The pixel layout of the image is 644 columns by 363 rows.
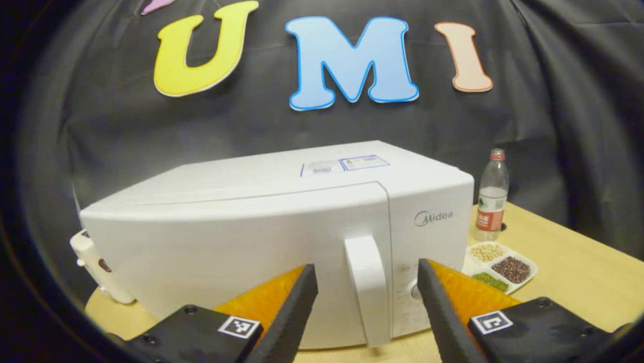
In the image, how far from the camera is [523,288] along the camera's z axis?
235 mm

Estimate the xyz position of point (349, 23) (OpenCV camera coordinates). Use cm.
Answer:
(5.6, -51.3, 51.5)

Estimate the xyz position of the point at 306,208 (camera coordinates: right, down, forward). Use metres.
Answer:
(-0.010, 0.020, 0.146)

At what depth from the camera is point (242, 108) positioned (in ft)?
1.80

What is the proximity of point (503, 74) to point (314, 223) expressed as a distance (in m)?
0.89

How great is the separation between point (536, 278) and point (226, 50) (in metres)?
0.92

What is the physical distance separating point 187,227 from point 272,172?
0.12 metres

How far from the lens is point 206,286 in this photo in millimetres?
168

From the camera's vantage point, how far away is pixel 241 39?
0.49 metres

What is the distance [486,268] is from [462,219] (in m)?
0.29

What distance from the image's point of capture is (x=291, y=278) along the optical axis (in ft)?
0.42

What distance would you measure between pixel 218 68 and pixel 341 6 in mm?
412

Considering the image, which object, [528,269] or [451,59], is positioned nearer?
[528,269]

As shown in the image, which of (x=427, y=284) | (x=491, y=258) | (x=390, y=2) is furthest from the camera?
(x=390, y=2)

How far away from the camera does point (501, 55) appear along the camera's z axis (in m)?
0.53

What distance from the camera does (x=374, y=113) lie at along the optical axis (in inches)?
22.56

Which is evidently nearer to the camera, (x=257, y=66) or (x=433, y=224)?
(x=433, y=224)

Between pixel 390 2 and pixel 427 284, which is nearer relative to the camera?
pixel 427 284

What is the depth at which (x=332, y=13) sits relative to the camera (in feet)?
1.65

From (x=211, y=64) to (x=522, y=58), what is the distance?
3.691 ft

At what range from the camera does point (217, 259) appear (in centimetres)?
15.9

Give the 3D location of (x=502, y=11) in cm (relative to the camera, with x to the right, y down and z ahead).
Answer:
(73.8, -83.1, 48.4)

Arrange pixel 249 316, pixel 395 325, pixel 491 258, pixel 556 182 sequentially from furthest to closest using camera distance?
pixel 556 182 → pixel 491 258 → pixel 395 325 → pixel 249 316
